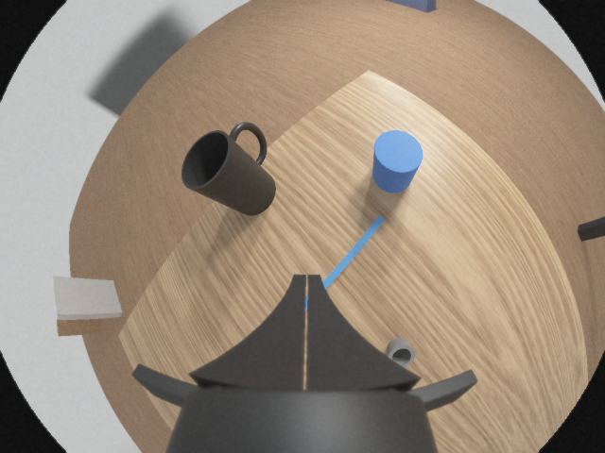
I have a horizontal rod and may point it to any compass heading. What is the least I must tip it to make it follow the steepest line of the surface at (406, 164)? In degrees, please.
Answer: 0
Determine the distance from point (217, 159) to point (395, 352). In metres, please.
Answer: 0.324
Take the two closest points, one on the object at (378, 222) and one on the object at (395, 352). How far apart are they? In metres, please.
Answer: 0.105
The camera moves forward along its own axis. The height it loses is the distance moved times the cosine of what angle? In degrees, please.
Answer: 20
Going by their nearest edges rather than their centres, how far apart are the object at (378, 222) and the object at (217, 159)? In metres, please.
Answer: 0.123
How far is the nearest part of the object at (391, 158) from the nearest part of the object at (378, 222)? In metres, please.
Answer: 0.033
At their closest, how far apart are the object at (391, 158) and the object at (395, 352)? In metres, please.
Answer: 0.177
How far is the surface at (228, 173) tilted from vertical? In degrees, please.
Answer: 0
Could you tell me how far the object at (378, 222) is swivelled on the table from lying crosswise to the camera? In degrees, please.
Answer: 48
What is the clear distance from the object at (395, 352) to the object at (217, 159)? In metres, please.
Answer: 0.237
